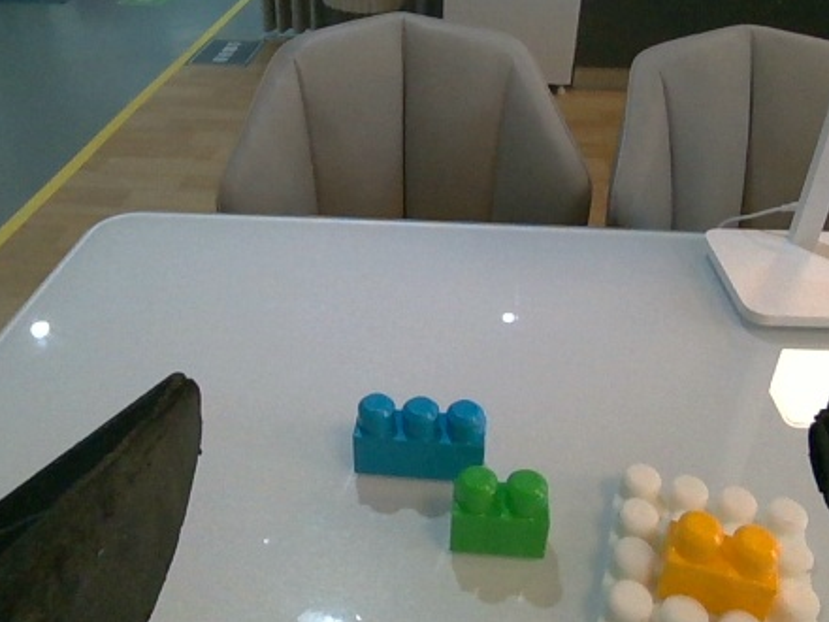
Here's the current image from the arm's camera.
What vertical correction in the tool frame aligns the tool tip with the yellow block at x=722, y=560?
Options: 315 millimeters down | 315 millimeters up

315 millimeters down

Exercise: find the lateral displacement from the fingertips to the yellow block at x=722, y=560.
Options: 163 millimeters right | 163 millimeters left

163 millimeters right

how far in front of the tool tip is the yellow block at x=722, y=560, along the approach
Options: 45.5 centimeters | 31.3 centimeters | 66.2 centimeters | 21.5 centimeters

21.5 centimeters

